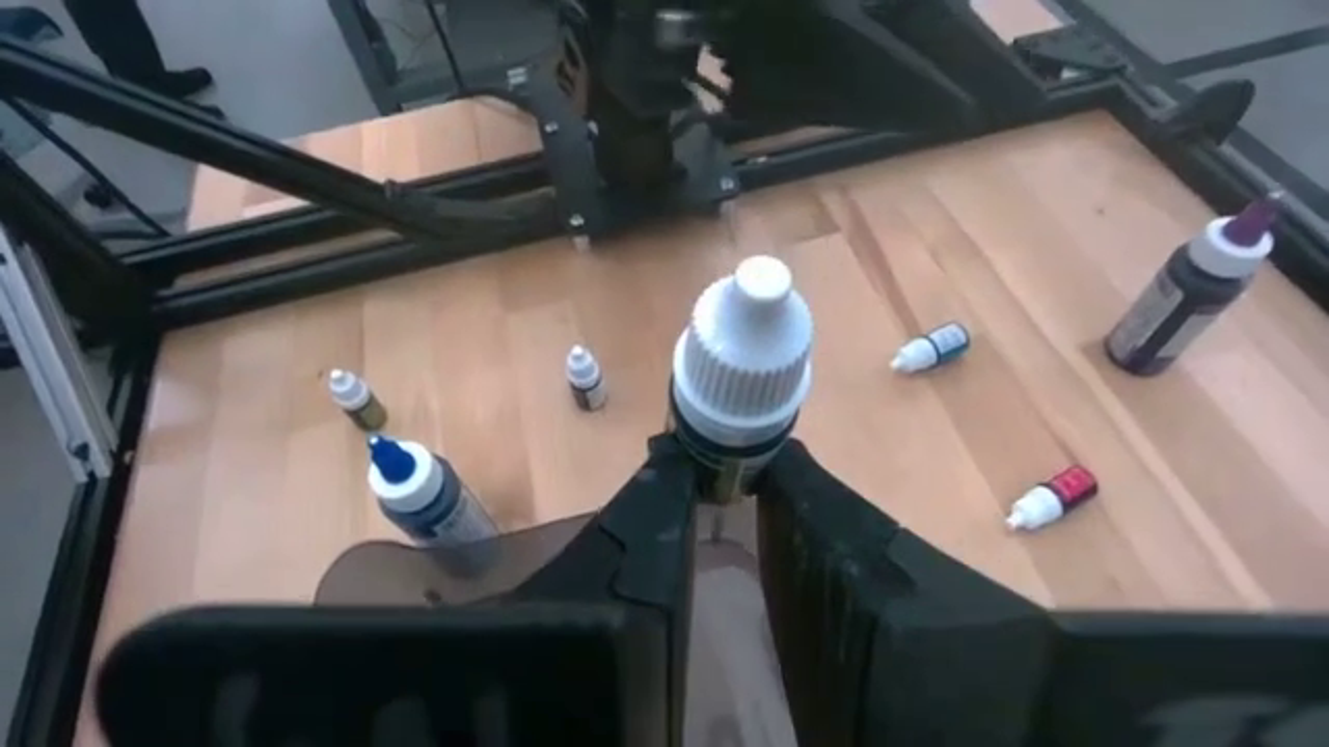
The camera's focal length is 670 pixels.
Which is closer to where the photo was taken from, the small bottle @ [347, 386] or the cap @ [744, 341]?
The closer one is the cap.
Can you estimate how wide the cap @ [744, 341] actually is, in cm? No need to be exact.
2 cm
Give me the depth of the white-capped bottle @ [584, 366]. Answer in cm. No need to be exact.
Roughly 37 cm from the viewpoint.
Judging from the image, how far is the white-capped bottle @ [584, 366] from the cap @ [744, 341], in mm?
Around 297 mm, point to point.
